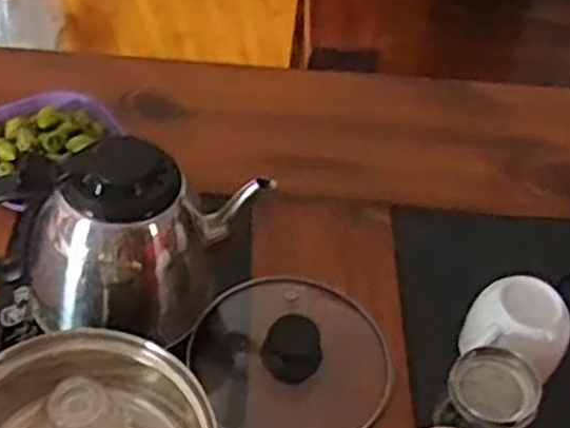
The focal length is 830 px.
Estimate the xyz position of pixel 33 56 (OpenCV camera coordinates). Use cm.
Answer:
(-25.3, -15.9, 83.6)

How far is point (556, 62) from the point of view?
152.1 cm

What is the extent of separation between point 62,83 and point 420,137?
354 mm

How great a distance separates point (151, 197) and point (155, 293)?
78 millimetres

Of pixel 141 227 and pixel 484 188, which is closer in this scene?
pixel 141 227

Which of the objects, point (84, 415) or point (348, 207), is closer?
point (84, 415)

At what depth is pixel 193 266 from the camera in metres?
0.601

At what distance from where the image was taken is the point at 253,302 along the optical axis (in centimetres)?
67.1

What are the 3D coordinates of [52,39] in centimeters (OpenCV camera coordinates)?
(-46.7, -35.0, 166.7)

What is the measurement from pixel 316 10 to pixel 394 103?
0.255 meters

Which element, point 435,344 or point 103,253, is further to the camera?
point 435,344

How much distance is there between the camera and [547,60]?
60.29 inches

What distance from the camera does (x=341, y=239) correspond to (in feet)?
2.331

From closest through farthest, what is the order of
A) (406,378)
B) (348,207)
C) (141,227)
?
(141,227), (406,378), (348,207)

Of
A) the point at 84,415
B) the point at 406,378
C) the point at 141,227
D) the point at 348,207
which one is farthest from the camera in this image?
the point at 348,207

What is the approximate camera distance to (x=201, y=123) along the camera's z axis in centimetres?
79.7

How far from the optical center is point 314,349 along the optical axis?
2.011ft

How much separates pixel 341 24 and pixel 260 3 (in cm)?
74.4

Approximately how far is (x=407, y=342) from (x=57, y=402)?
279 mm

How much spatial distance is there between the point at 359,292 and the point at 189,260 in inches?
6.24

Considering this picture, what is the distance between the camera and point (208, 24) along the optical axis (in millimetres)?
1770

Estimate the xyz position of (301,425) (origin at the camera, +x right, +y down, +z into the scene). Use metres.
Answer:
(0.012, 0.153, 0.600)

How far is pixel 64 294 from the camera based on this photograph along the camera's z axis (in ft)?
1.892
